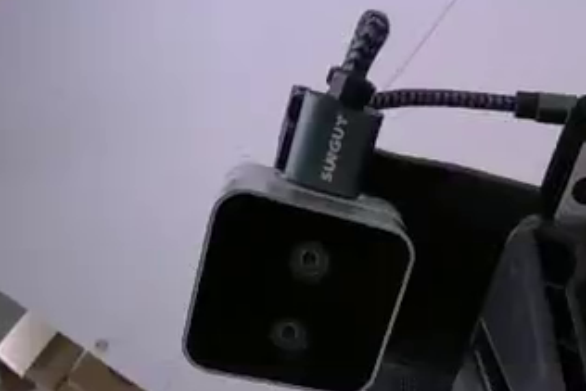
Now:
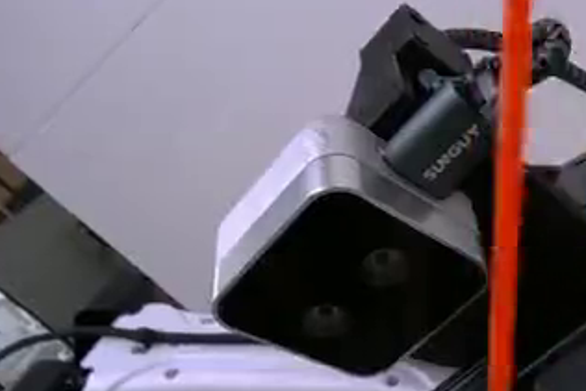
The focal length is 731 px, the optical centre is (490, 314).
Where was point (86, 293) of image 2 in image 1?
out of view
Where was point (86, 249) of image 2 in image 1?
out of view
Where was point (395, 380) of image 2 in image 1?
out of view
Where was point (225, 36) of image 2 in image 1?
hidden
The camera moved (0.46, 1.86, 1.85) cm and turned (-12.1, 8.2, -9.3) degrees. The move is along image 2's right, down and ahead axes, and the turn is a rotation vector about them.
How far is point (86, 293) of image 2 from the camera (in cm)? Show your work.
Match in image 1: out of view, so can't triangulate
Estimated depth ≈ 164.8 cm
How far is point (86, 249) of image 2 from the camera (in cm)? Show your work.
Match in image 1: out of view, so can't triangulate
Estimated depth ≈ 169.5 cm
